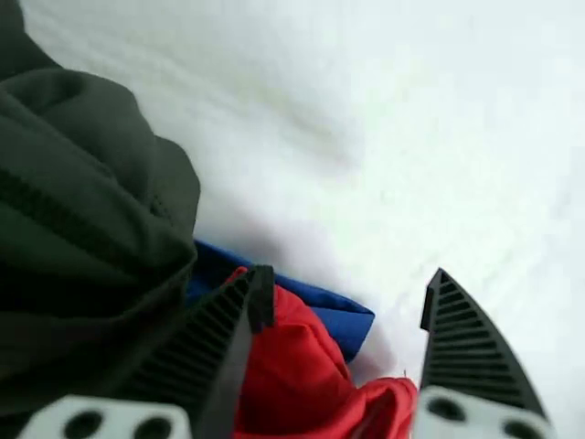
1. What's the camera's distance to the blue garment near <338, 315>? Reply in plain English.
The depth of the blue garment near <338, 315> is 15.3 centimeters.
2. Which is farther away in this picture, the spot at <48, 34> or the spot at <215, 314>? Reply in plain English.
Of the spot at <48, 34> and the spot at <215, 314>, the more remote from the camera is the spot at <48, 34>.
3. Tell me if the spot at <199, 282> is nearer to the camera than 30 centimeters. Answer yes or no.
yes
4. When you look at this picture and think about how far things are from the camera, which would you say is nearer, the spot at <171, 341> or the spot at <540, 275>? Reply in plain English.
Comparing the spot at <171, 341> and the spot at <540, 275>, the smaller distance from the camera belongs to the spot at <171, 341>.
5. How far away from the viewer does the spot at <547, 37> sit? Reply in plain English.
In this image, the depth of the spot at <547, 37> is roughly 12.9 centimeters.
6. What's the z-distance of the spot at <414, 313> from the camera? Reply in plain English.
The spot at <414, 313> appears at a camera distance of 16.6 centimeters.
7. What's the straight distance from the spot at <540, 275> over to the blue garment near <338, 315>? Reply in plain English.
The distance separating the spot at <540, 275> and the blue garment near <338, 315> is roughly 8.0 centimeters.
8. Taking depth into account, what's the distance between the spot at <171, 341> and the spot at <215, 314>? Reply in plain English.
distance from the spot at <171, 341> to the spot at <215, 314> is roughly 1.6 centimeters
